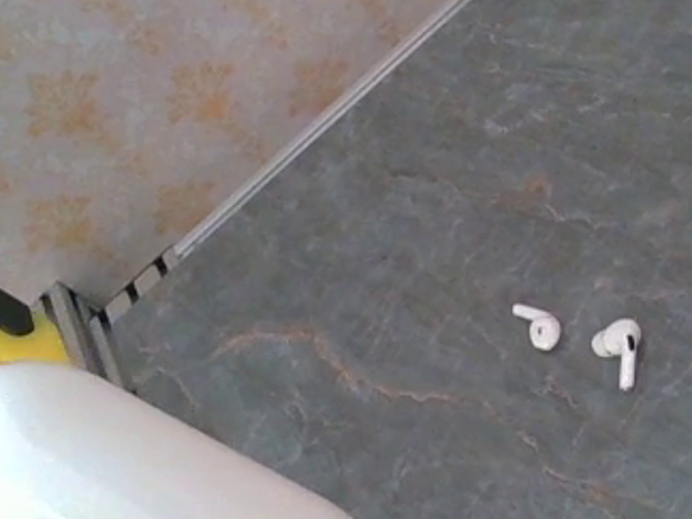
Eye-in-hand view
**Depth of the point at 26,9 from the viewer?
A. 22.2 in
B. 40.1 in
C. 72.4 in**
A

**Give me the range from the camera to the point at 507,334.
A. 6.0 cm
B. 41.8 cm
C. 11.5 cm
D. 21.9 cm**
B

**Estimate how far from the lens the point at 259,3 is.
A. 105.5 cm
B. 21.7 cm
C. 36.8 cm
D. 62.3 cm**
D

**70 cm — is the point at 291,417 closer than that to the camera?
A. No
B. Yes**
B

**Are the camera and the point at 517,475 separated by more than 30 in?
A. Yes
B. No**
B

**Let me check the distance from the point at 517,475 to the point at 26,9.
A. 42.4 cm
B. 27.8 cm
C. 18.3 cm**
A

